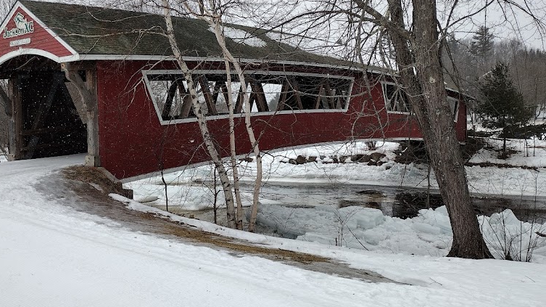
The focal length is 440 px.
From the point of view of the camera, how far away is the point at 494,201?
15.6m

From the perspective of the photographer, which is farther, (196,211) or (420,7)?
(196,211)

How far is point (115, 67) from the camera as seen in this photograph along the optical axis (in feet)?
26.4

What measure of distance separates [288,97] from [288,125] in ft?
4.03

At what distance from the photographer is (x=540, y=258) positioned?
727 cm

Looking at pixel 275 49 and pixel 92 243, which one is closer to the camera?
pixel 92 243

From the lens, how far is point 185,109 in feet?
30.9

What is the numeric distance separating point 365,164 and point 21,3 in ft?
58.3

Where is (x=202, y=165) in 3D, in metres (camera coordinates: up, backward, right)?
(-0.27, -9.46, -1.53)

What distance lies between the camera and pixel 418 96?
599 centimetres

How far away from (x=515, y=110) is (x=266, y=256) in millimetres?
20089

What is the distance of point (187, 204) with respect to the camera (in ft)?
46.9

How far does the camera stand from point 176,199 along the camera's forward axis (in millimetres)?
15110

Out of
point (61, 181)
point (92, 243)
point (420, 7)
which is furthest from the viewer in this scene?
point (61, 181)

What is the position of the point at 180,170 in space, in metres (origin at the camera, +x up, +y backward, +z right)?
(-0.35, -9.16, -1.94)

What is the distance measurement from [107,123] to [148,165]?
1217 millimetres

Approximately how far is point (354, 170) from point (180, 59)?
52.2 ft

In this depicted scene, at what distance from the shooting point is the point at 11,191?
6125mm

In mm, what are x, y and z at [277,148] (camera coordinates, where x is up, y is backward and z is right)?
(134, -11564, 96)

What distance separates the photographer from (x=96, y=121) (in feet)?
25.9

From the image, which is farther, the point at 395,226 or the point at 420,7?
the point at 395,226

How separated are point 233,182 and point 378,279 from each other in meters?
4.42

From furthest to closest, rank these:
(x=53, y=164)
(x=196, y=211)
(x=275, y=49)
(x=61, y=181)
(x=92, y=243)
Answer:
(x=196, y=211)
(x=275, y=49)
(x=53, y=164)
(x=61, y=181)
(x=92, y=243)
